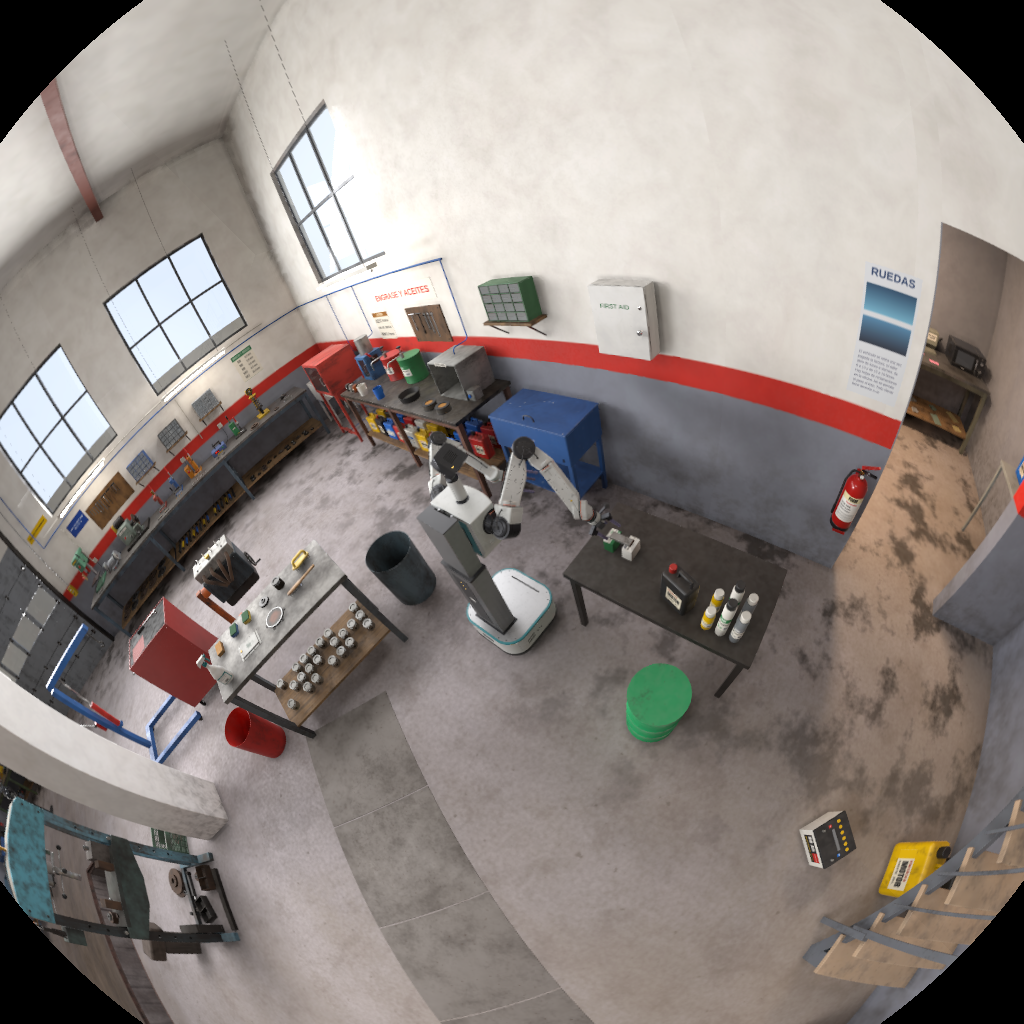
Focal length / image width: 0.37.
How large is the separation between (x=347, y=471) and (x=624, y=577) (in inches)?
160.64

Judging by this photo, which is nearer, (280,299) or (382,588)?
(382,588)

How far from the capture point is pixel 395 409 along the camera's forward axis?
3.546 metres

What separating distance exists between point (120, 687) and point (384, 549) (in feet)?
17.766

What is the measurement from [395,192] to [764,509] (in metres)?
3.831

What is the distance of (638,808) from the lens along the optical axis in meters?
1.574

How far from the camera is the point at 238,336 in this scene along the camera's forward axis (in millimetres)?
4559

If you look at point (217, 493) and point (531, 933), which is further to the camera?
point (217, 493)

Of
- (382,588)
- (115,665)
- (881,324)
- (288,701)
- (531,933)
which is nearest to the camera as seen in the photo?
(881,324)

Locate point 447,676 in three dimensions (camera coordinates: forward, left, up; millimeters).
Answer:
(2472, 452, -1153)

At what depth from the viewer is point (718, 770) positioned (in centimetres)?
157.5

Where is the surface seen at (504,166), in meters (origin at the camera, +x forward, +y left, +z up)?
(1.675, 0.047, 2.149)

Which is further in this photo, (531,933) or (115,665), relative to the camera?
(115,665)

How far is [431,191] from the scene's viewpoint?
210.9 cm

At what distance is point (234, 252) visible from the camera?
12.681ft

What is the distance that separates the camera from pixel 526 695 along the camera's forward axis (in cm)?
224.5

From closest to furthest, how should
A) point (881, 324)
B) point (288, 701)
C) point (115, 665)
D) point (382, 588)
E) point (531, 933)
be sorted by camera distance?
1. point (881, 324)
2. point (531, 933)
3. point (288, 701)
4. point (382, 588)
5. point (115, 665)

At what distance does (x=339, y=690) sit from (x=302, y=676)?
325 mm

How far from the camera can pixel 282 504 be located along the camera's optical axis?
4729mm

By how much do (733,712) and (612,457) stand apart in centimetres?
215.6

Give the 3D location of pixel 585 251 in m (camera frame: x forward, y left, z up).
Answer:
(1.881, -0.441, 1.561)

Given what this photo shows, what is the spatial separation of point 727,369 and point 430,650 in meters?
2.734

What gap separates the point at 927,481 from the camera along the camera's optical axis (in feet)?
7.049
